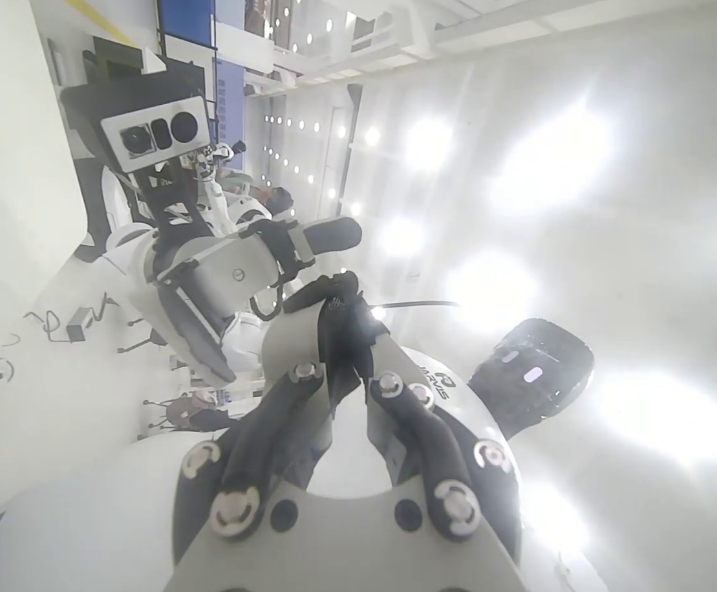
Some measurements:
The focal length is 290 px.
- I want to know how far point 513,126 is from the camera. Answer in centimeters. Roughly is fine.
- 375 centimeters
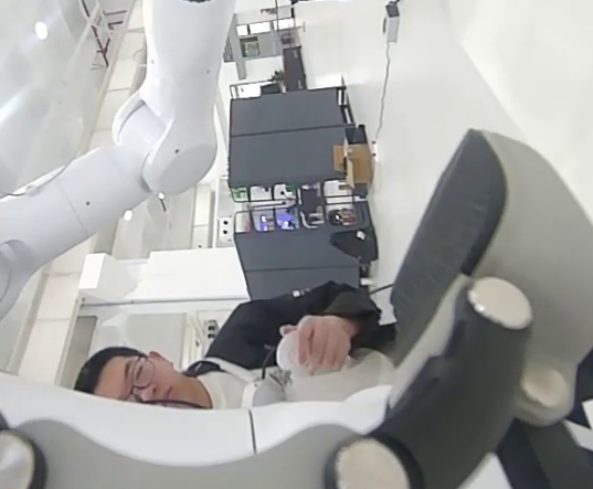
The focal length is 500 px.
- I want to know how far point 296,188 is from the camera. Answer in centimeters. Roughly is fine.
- 535 centimeters
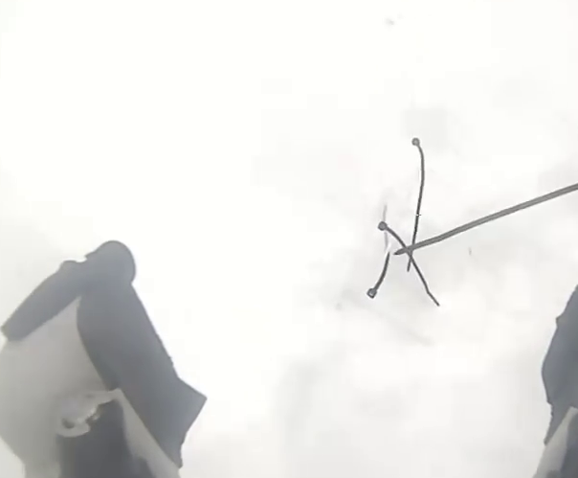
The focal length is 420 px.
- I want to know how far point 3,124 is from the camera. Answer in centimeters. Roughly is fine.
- 25 centimeters
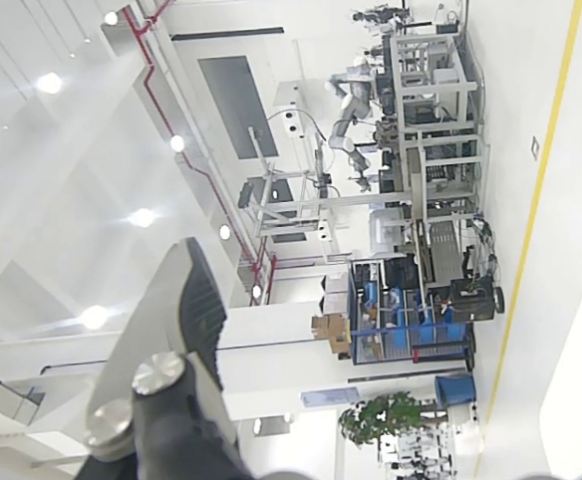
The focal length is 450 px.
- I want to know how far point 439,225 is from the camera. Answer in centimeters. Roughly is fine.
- 468 centimeters
